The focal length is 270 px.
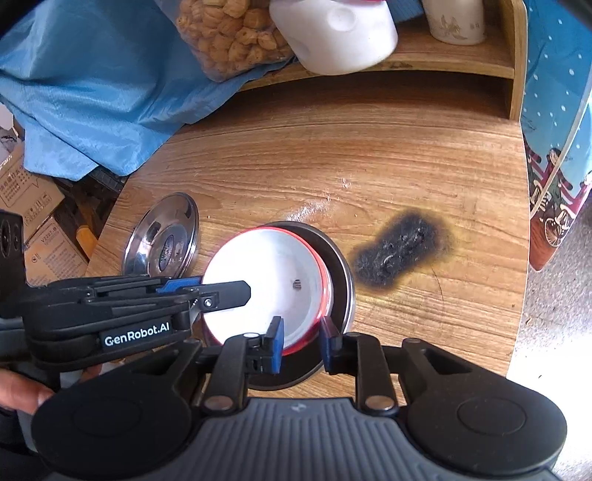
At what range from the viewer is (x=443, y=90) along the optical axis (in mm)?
249

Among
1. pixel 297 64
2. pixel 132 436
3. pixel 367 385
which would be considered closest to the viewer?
pixel 132 436

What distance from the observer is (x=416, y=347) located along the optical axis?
0.083 m

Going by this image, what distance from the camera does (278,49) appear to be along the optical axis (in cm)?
26.0

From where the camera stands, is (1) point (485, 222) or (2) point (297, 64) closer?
(1) point (485, 222)

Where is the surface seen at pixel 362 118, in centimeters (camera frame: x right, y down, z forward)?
(7.3, -16.0, 28.4)

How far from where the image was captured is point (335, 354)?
9.6 centimetres

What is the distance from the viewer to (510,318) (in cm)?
15.2

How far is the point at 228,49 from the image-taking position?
26.8cm

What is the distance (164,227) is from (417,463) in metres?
0.390

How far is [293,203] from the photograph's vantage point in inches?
11.02

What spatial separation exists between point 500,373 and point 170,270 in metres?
0.362

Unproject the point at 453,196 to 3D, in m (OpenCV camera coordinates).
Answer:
(0.133, -0.052, 0.206)

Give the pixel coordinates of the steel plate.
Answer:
(340,273)

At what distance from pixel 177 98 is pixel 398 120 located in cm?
38.8

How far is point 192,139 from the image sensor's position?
0.446 metres

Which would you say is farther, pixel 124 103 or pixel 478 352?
pixel 124 103

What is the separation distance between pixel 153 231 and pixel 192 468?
0.384 metres
